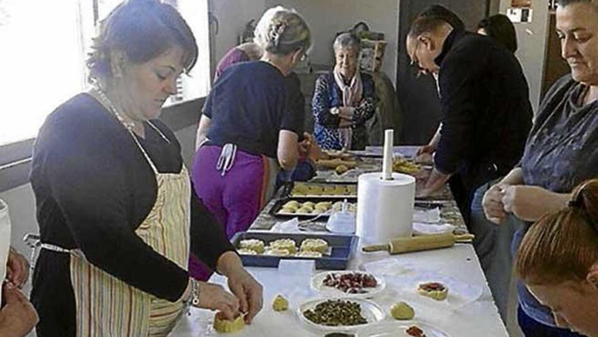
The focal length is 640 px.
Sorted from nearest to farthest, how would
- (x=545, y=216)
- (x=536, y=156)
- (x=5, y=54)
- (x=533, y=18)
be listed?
1. (x=545, y=216)
2. (x=536, y=156)
3. (x=5, y=54)
4. (x=533, y=18)

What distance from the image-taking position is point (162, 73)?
1322 millimetres

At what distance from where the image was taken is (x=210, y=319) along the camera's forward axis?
135 cm

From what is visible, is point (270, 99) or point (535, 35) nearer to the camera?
point (270, 99)

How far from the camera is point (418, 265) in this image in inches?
66.2

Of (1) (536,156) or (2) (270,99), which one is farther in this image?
(2) (270,99)

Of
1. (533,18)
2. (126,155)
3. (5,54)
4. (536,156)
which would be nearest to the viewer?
(126,155)

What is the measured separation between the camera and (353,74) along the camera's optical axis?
3854mm

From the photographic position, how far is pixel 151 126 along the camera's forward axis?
1459 mm

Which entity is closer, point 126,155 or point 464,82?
point 126,155

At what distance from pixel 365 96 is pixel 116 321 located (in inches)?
110

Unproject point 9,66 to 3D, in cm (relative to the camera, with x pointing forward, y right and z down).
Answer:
(224, -102, -36)

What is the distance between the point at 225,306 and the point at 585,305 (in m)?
0.67

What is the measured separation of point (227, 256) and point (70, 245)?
372 millimetres

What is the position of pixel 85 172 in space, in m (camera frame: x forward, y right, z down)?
(1.18, -0.39, 0.01)

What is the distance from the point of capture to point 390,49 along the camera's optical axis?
5.02m

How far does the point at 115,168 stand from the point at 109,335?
0.36 metres

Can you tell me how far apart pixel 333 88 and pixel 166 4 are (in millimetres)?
2506

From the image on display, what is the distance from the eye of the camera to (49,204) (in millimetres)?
1282

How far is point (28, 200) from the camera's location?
86.1 inches

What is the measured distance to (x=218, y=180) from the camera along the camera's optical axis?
8.36 ft

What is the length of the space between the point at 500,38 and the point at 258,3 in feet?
6.81

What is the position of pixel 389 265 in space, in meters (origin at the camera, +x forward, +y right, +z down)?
(1.67, 0.24, 0.25)
